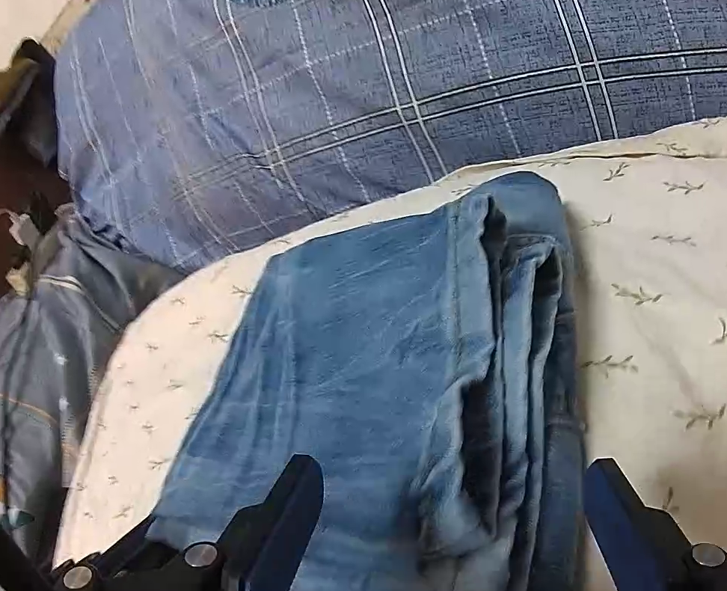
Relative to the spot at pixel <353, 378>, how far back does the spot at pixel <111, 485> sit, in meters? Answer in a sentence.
Depth difference is 0.141 m.

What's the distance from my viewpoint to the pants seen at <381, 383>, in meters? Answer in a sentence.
It's 0.179 m away.

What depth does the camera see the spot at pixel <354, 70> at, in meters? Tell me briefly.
About 0.383 m from the camera.

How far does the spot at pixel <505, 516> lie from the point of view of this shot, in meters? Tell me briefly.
0.123 m.

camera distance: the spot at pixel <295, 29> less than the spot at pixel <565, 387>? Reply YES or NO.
NO

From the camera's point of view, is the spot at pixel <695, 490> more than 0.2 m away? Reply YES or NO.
NO

